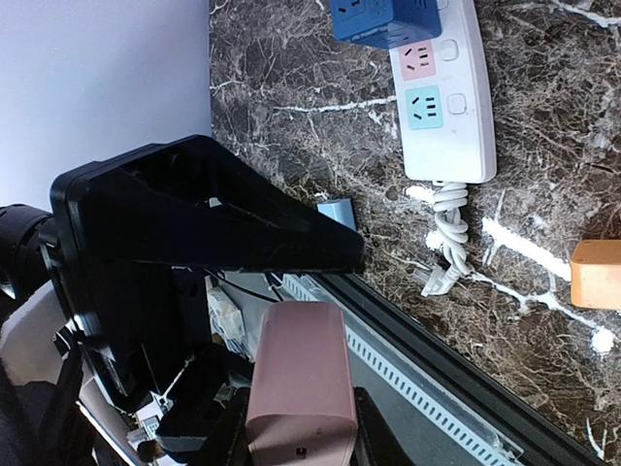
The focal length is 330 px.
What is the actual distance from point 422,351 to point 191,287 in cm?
30.7

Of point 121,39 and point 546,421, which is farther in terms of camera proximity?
point 121,39

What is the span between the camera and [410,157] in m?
0.269

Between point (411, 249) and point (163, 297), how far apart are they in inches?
10.52

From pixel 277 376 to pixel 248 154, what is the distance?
538mm

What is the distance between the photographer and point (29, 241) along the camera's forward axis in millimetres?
126

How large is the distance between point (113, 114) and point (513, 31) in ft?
2.270

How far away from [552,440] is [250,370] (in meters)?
0.318

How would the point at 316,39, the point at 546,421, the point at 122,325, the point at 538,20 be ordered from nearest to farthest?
the point at 122,325 → the point at 538,20 → the point at 546,421 → the point at 316,39

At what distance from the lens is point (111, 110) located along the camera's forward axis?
582 millimetres

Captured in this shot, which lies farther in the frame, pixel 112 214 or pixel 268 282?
pixel 268 282

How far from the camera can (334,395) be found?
0.073 metres

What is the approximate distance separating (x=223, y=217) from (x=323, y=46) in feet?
1.133

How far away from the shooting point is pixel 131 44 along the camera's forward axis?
0.539 meters

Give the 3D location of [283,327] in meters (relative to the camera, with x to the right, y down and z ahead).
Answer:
(-0.005, 0.027, 0.094)

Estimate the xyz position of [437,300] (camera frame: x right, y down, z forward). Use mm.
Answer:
(142, 70, 323)

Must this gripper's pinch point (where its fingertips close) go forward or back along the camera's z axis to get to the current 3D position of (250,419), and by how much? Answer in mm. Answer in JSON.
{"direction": "back", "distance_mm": 25}

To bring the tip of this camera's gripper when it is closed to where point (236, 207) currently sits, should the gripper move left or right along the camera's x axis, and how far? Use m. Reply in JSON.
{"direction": "left", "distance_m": 0.023}

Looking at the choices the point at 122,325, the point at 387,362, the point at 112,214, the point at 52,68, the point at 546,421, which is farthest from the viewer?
the point at 52,68

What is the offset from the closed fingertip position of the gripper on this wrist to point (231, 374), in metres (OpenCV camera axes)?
(-0.038, 0.023, 0.070)

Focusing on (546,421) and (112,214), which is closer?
(112,214)

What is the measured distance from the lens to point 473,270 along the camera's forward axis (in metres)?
0.278

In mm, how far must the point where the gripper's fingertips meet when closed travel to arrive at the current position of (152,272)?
77

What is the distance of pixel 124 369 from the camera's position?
0.121 meters

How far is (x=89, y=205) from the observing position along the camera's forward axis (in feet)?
0.240

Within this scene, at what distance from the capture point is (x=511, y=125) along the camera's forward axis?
0.696 feet

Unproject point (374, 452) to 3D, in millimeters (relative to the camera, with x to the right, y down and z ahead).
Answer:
(16, 48, 61)
